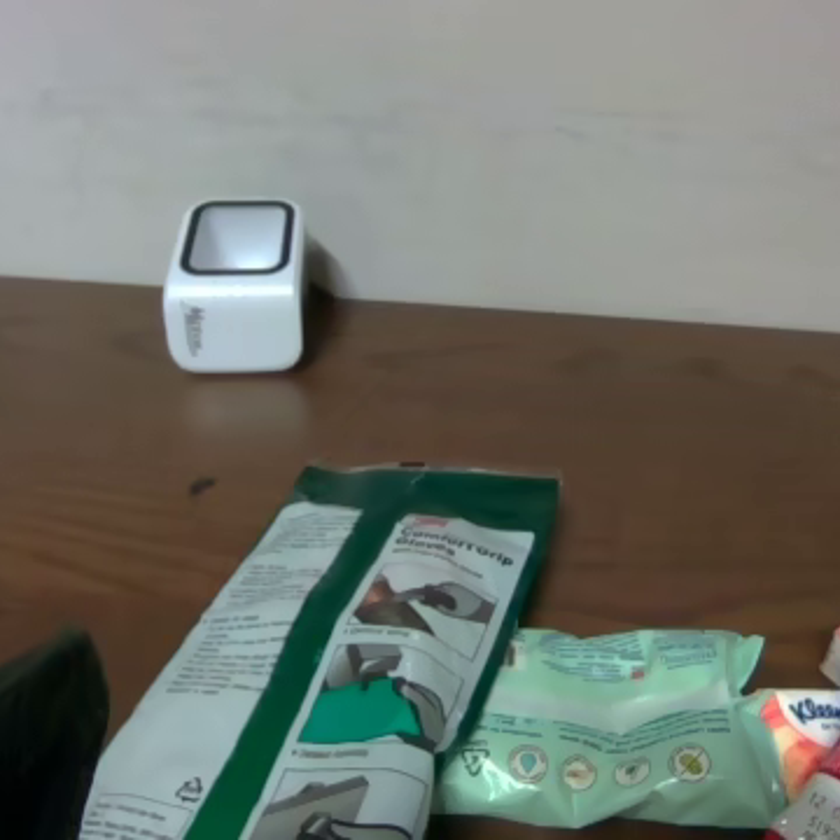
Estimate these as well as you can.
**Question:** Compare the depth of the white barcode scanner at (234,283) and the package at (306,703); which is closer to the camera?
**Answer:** the package

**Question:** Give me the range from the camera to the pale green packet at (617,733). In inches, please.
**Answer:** 10.2 in

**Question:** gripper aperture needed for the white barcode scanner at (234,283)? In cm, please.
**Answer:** 8.6 cm

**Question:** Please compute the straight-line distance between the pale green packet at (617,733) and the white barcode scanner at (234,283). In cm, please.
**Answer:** 36.4 cm

